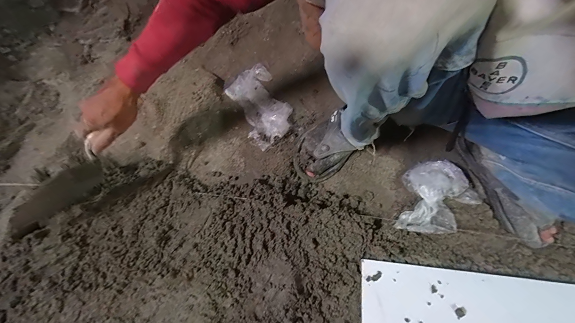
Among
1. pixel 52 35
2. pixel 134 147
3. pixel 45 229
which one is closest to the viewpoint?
pixel 45 229

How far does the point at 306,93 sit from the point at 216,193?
1.129ft

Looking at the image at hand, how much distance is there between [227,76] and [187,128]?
0.19 meters

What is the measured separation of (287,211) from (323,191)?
0.11 meters

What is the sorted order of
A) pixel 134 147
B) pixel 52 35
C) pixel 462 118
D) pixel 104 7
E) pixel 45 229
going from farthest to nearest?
1. pixel 104 7
2. pixel 52 35
3. pixel 134 147
4. pixel 45 229
5. pixel 462 118

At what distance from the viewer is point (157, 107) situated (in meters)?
0.63

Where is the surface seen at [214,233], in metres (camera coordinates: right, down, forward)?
(-0.141, 0.140, 0.474)

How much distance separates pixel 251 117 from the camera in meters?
0.63

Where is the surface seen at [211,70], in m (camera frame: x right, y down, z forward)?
(-0.211, -0.254, 0.683)

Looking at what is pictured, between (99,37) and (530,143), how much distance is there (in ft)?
3.45

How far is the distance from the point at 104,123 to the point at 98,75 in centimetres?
38.8

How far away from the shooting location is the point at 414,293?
42.7cm

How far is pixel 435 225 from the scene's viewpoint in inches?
19.38

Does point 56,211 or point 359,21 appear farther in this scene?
point 56,211

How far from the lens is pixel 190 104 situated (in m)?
0.63

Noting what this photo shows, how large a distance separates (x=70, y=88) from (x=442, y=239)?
984 millimetres

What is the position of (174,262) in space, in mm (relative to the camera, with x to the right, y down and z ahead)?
(-211, 189, 458)

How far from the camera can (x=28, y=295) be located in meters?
0.44

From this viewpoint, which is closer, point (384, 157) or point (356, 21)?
point (356, 21)

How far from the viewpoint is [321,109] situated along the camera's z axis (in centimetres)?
62.9

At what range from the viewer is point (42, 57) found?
2.291ft

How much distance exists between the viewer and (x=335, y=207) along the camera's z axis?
1.622 ft

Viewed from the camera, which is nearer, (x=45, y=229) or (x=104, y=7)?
(x=45, y=229)
